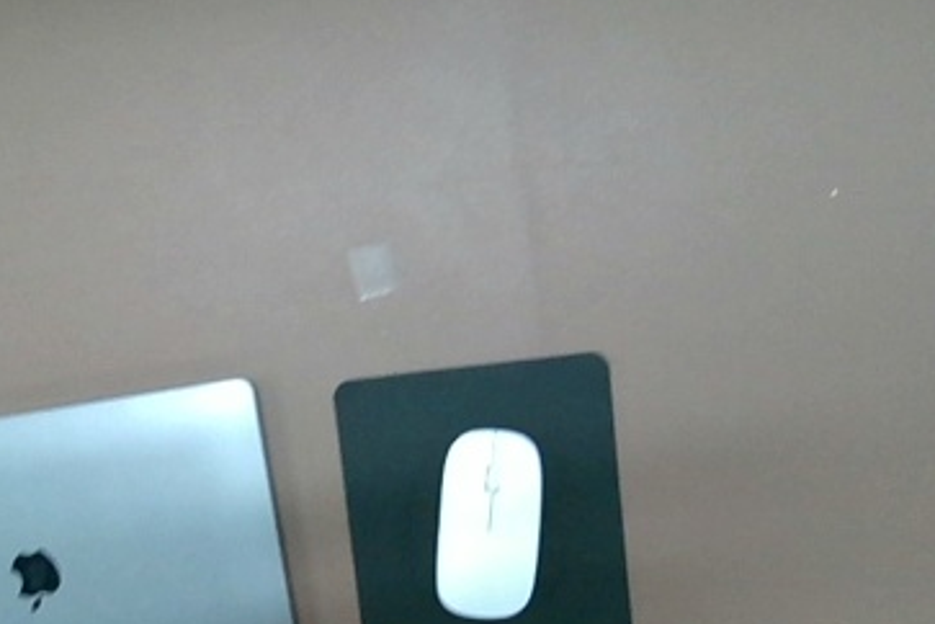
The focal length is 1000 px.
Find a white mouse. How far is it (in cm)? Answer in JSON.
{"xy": [493, 465], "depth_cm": 57.8}
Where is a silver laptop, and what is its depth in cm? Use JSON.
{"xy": [57, 573], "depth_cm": 61.4}
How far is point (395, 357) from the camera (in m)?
0.594
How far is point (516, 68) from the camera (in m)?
0.568
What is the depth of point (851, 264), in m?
0.565
